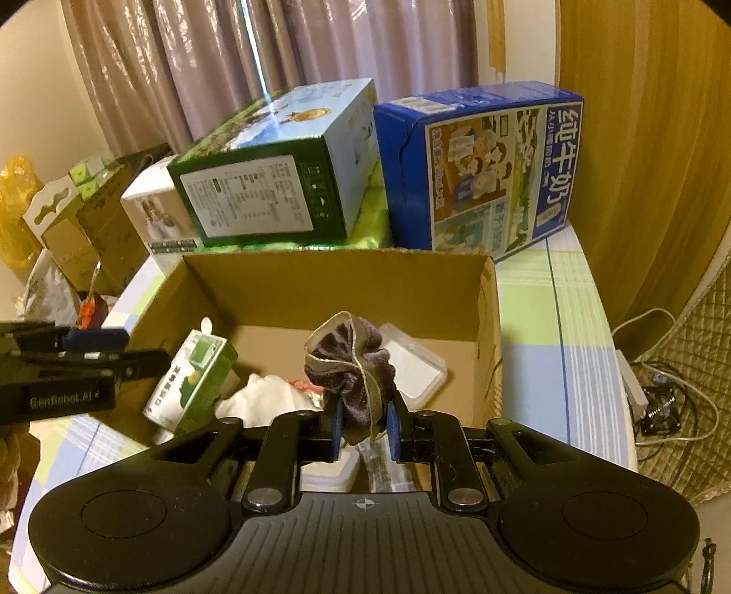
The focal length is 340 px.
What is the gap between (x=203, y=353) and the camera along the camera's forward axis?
331mm

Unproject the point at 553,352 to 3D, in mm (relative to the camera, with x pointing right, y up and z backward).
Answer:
(217, -42, -350)

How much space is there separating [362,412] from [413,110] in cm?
28.5

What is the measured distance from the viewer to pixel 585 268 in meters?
0.424

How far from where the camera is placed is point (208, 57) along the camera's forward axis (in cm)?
99.7

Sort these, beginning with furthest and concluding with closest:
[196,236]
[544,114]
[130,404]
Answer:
[196,236], [544,114], [130,404]

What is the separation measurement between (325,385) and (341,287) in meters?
0.219

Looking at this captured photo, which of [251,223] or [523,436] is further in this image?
[251,223]

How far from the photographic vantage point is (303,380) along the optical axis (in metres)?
0.376

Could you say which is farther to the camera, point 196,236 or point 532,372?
point 196,236

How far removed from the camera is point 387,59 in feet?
3.219

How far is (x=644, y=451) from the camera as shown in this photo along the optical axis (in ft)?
1.637

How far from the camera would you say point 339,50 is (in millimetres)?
976

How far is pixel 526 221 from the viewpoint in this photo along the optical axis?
42.3cm

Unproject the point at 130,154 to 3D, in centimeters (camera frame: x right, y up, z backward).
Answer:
(-126.3, 86.5, -136.3)

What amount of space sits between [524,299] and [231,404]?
1.199 feet

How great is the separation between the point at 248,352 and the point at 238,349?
1.7 centimetres

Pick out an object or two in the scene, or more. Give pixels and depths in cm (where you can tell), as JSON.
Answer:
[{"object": "dark scrunchie", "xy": [347, 356], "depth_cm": 13.5}, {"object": "green carton", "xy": [194, 382], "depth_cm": 31.0}, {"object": "counter", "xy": [544, 320], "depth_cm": 38.1}, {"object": "clear plastic case", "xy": [418, 366]}, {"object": "cardboard box", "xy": [487, 320]}]
